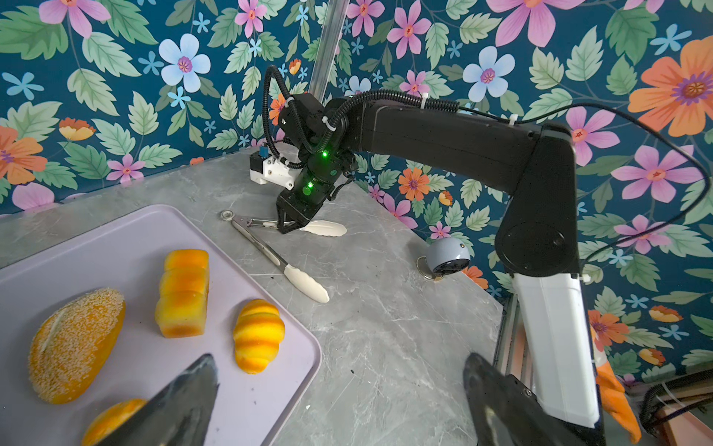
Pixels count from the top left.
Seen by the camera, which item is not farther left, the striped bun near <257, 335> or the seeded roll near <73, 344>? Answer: the striped bun
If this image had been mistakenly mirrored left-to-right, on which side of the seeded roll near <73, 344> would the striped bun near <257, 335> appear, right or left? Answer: left
